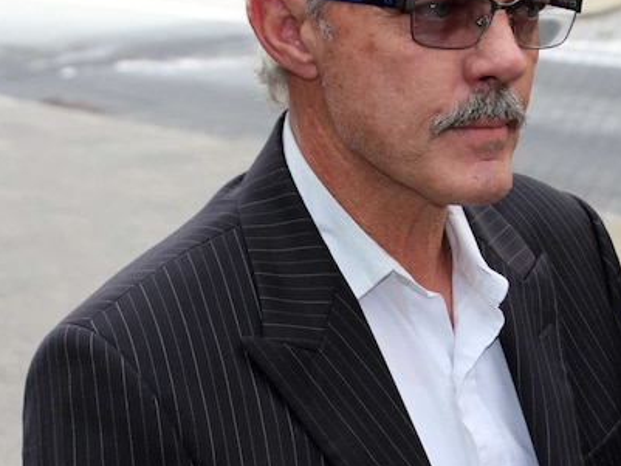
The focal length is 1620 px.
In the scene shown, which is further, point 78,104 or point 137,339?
point 78,104

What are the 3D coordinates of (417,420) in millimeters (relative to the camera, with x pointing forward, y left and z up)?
(1983, -131, -230)

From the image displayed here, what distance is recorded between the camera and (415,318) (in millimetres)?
2072

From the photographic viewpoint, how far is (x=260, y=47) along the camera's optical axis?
2.15 m

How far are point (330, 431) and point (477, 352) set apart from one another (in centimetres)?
28

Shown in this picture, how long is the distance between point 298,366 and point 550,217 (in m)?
0.60

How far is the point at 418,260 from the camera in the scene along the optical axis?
2.12 metres

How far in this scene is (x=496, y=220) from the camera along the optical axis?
2269 mm

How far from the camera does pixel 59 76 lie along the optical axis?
13.8 meters

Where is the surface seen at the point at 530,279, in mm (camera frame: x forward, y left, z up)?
(2189, -299, -63)

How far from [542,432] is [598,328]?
294 millimetres

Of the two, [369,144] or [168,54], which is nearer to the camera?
[369,144]

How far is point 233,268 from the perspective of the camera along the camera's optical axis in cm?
197

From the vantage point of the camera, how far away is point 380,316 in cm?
205

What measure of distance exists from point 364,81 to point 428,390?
0.39m

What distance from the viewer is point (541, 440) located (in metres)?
2.03

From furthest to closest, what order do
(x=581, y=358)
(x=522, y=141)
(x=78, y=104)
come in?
(x=78, y=104) > (x=522, y=141) > (x=581, y=358)

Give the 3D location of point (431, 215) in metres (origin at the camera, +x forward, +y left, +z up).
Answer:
(2.12, -0.16, 0.02)

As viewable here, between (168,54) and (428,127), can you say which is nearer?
(428,127)

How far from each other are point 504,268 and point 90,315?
24.0 inches

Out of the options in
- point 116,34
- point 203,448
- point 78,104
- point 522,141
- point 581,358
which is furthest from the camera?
point 116,34

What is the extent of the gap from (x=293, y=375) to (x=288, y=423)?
59 millimetres

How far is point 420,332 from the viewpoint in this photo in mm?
2068
